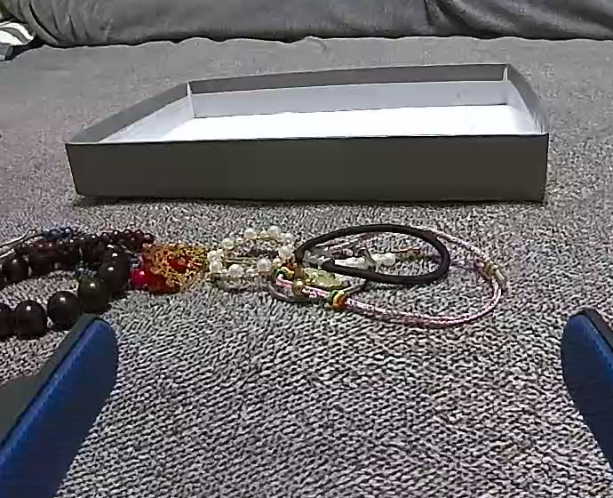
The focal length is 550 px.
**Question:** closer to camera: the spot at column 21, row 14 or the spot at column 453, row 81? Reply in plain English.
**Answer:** Depth-wise, of the spot at column 21, row 14 and the spot at column 453, row 81, the nearer is the spot at column 453, row 81.

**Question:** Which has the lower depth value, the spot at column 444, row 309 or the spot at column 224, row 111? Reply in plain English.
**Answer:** For the spot at column 444, row 309 versus the spot at column 224, row 111, closer to the camera is the spot at column 444, row 309.

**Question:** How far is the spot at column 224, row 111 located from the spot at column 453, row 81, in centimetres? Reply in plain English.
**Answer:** Measured in 3D, the distance from the spot at column 224, row 111 to the spot at column 453, row 81 is 21.0 centimeters.

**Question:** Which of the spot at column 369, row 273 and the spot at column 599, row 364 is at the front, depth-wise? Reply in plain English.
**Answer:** From the camera's viewpoint, the closer of the spot at column 369, row 273 and the spot at column 599, row 364 is the spot at column 599, row 364.

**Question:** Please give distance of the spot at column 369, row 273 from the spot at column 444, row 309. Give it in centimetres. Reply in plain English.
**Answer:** The distance of the spot at column 369, row 273 from the spot at column 444, row 309 is about 3.4 centimeters.

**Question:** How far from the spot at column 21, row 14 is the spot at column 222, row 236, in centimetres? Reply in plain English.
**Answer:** The distance separating the spot at column 222, row 236 and the spot at column 21, row 14 is roughly 123.0 centimeters.

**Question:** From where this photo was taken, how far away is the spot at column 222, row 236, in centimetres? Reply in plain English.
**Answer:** The spot at column 222, row 236 sits 27.8 centimeters from the camera.

